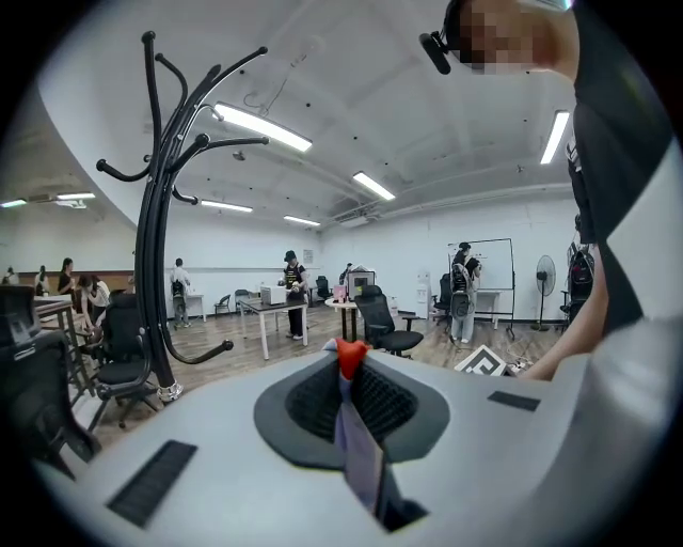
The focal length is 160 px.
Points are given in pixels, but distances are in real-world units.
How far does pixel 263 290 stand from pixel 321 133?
289.8 centimetres

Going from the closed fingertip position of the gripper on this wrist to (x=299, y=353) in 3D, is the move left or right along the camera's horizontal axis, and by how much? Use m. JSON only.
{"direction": "left", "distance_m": 0.657}

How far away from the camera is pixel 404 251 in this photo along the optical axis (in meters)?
4.275

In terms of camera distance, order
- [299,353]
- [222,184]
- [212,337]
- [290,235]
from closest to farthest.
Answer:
1. [299,353]
2. [212,337]
3. [222,184]
4. [290,235]

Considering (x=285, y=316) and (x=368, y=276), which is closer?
(x=368, y=276)

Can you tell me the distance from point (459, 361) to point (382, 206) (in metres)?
4.088

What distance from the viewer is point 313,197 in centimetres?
430.4

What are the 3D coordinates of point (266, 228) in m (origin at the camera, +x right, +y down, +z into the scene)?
(-2.584, -1.572, 5.110)

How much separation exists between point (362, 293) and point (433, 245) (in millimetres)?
2798

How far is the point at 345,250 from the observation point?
226.52 inches

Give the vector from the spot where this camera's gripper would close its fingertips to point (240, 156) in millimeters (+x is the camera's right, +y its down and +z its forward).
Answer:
(-1399, -1674, 1598)

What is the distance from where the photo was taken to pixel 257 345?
2.460m

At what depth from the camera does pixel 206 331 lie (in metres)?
2.815

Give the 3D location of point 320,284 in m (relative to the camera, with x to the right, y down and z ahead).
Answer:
(-0.813, 0.423, 6.186)

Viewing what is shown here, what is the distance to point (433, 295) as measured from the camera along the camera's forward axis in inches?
139.31

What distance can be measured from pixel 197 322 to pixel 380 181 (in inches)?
241.18

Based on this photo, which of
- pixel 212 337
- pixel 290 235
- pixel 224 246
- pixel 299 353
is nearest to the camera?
pixel 299 353

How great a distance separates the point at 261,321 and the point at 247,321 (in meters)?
2.426

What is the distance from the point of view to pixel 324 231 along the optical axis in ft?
21.334

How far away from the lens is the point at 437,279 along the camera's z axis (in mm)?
3673

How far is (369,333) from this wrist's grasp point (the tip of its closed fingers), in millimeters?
1844

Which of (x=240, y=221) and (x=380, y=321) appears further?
(x=240, y=221)

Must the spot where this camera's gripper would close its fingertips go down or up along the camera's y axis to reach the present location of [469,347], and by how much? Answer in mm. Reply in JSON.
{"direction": "down", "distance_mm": 1084}

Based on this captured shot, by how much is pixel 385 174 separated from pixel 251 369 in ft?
15.329

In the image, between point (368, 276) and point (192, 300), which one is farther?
point (192, 300)

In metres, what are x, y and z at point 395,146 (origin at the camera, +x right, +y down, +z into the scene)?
(1.078, -2.550, 2.644)

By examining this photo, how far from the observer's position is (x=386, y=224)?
4654mm
